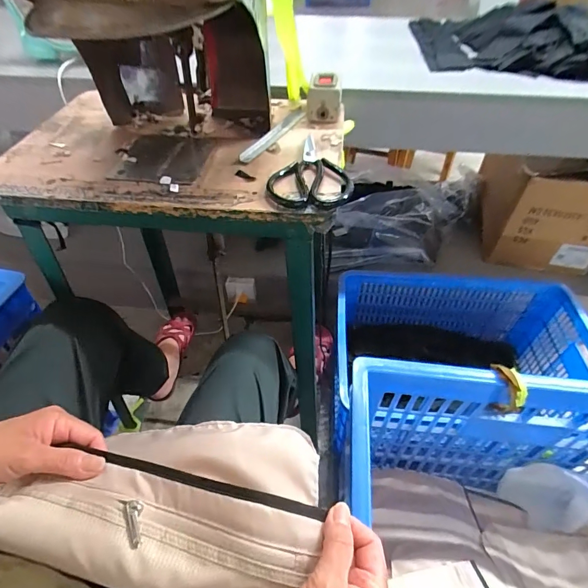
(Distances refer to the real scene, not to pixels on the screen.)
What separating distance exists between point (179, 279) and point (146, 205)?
705mm

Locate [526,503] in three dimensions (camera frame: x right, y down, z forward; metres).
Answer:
(0.534, 0.481, 0.860)

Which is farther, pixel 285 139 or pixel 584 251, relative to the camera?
pixel 584 251

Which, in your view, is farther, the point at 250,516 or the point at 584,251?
the point at 584,251

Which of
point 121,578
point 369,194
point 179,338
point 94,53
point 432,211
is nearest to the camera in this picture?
point 121,578

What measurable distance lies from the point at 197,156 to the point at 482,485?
0.934 m

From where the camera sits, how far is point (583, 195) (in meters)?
0.944

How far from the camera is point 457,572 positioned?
0.653 m

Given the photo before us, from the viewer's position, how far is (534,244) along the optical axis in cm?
108.1

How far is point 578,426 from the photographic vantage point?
2.100 ft

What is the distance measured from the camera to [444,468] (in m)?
0.852

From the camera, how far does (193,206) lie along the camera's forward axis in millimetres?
454

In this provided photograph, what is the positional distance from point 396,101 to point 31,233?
67.3 cm

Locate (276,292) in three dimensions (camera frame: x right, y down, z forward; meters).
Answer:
(-0.054, -0.004, 1.120)

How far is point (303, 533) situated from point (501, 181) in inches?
46.83

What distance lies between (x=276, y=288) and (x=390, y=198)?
0.422 m

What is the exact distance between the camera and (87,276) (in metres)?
1.171

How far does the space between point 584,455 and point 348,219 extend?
74.2 centimetres

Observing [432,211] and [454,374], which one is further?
[432,211]

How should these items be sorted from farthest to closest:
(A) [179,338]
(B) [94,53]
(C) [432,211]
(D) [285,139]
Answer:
(C) [432,211] → (A) [179,338] → (D) [285,139] → (B) [94,53]

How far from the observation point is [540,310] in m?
1.016

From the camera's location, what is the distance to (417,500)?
81.2cm

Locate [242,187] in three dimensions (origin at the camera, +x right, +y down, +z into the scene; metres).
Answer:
(-0.067, -0.137, 0.480)
